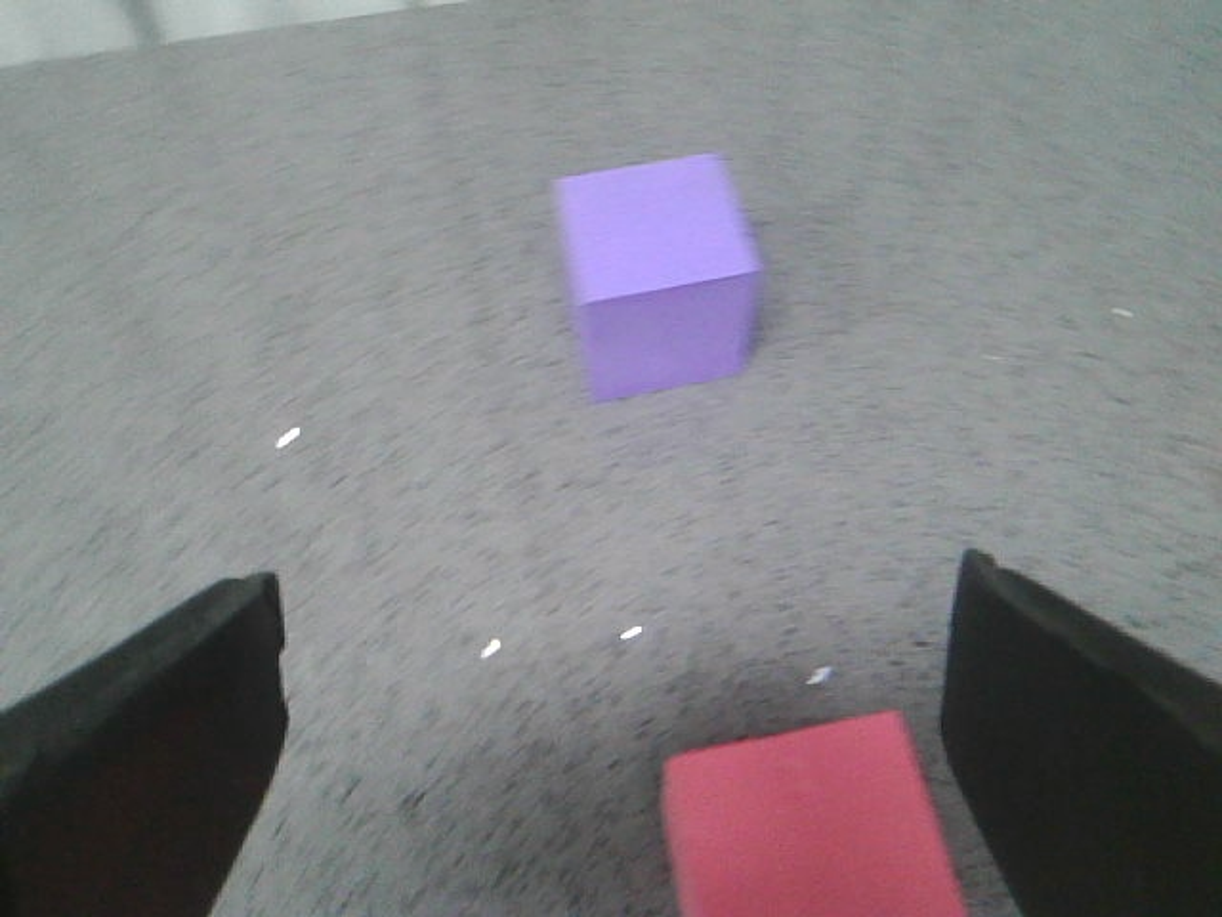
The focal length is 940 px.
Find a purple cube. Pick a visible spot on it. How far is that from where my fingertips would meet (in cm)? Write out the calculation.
Where the fingertips would meet: at (608, 688), depth ≈ 11.6 cm
Purple cube: at (659, 249), depth ≈ 32.1 cm
Forward = object depth − fingertip depth = 32.1 − 11.6 = 20.5 cm
Right of the fingertips ≈ 1.7 cm
Down from the fingertips ≈ -9.1 cm
Distance = √(forward² + right² + down²) = √(20.5² + 1.7² + (-9.1)²) = 22.5 cm
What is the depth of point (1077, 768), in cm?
8.4
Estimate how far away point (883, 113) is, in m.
0.443
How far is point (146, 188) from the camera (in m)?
0.432
